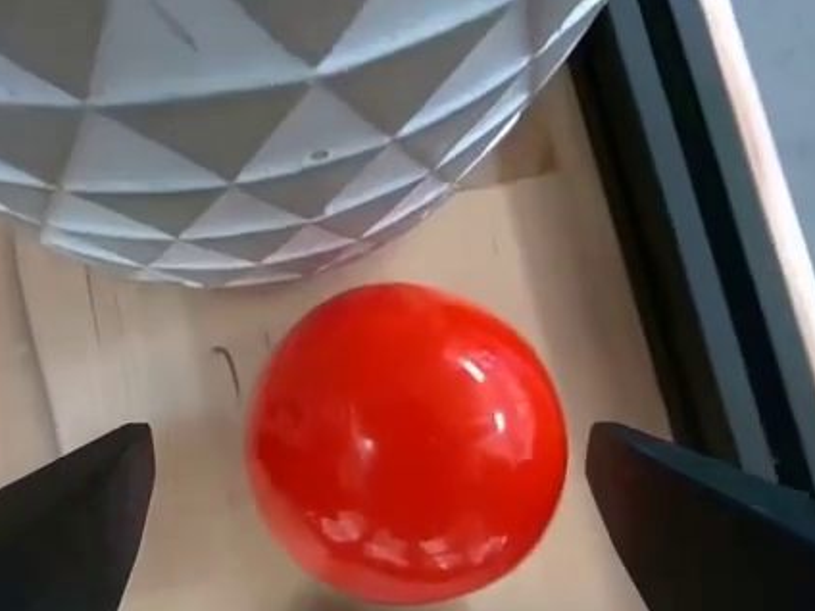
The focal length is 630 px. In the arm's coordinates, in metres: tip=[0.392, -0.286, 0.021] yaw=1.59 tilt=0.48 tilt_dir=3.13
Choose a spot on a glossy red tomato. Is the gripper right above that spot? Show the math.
Glossy red tomato: pixel (404, 444)
Spot straight below the gripper: (391, 448)
Gap right in the picture ≈ -0.001 m
Gap up in the picture ≈ 0.002 m
Picture right, in the arm's axes = (cos(yaw), sin(yaw)) = (cos(1.59), sin(1.59)) = (-0.019, 1.000)
Picture up, in the arm's axes = (-sin(yaw), cos(yaw)) = (-1.000, -0.019)
Move = gap right · picture right + gap up · picture up = -0.001 · (-0.019, 1.000) + 0.002 · (-1.000, -0.019) = (-0.002, -0.001) m
New position = tip + move = (0.392, -0.286) + (-0.002, -0.001) = (0.390, -0.287) m
Length of the move = √((-0.002)² + (-0.001)²) = 0.002 m
Lined up (within 0.02 m)? 0.002 < 0.02, so yes
